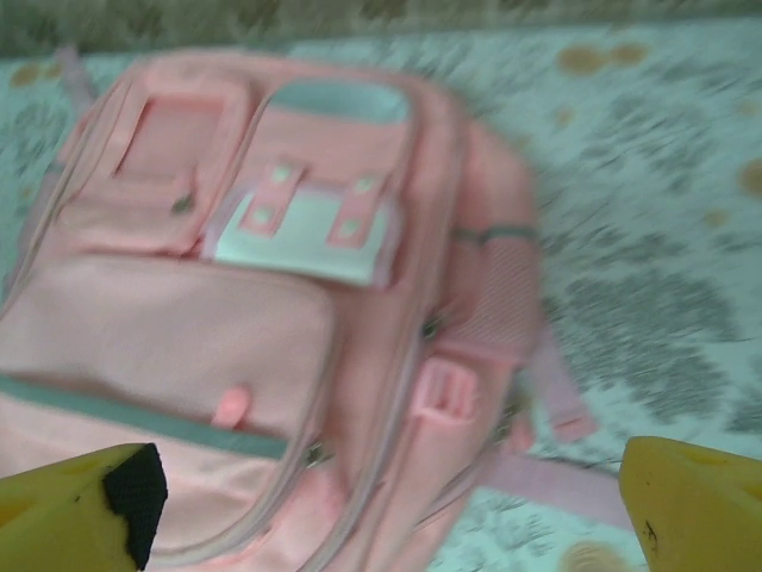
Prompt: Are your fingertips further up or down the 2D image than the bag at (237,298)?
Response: In the 2D image, the fingertips appear further down.

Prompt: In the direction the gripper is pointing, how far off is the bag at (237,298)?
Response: 16.7 centimeters more.

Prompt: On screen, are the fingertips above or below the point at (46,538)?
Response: In the photo, the fingertips are above the point at (46,538).

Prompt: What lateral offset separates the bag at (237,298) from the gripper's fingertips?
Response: Just about 8.3 centimeters to the left.

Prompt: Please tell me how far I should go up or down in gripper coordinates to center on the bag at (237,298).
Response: Move 4.6 centimeters down.

